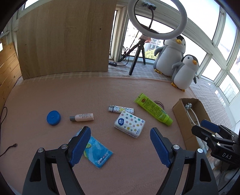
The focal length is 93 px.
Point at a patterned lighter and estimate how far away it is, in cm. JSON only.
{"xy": [121, 109], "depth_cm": 29.5}
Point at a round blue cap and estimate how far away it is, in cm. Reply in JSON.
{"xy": [53, 117], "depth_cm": 22.8}
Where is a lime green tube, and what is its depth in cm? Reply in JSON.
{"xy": [153, 111], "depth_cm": 30.6}
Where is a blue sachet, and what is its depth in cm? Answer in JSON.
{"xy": [97, 151], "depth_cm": 20.7}
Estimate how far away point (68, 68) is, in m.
0.38
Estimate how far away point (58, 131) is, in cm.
21.9
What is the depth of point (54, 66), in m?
0.34
